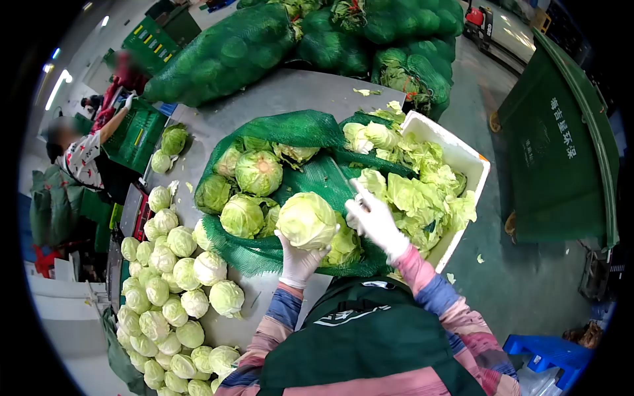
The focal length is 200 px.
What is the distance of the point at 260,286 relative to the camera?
642mm

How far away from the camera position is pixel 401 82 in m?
0.69

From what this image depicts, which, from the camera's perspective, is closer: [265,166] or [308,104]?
[265,166]

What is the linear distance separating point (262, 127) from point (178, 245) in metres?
0.53

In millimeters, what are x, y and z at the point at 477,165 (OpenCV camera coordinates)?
(685, -164, 712)

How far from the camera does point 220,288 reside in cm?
54.3

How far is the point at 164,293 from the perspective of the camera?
0.52 metres

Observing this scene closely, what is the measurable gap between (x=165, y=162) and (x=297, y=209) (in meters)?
0.90

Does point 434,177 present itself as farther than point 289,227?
Yes

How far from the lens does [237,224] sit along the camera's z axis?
21.43 inches

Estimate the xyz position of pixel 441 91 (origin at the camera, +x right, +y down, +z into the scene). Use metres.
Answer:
(0.499, -0.472, 0.673)

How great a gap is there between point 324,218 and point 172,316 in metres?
0.70

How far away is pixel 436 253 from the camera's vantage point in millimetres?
701

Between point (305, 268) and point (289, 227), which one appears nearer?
point (289, 227)

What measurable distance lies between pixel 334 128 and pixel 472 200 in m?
0.60

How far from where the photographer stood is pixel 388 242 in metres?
0.36

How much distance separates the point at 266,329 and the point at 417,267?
328 mm

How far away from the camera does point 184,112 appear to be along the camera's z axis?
93.2cm

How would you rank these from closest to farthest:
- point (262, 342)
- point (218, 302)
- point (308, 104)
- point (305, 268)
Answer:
point (262, 342)
point (305, 268)
point (218, 302)
point (308, 104)

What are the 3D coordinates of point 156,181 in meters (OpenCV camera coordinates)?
(-0.962, -0.112, 0.852)

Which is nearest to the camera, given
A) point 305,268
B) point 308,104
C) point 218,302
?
point 305,268

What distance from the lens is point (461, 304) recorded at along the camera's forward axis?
0.28 m

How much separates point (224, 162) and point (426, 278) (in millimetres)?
667
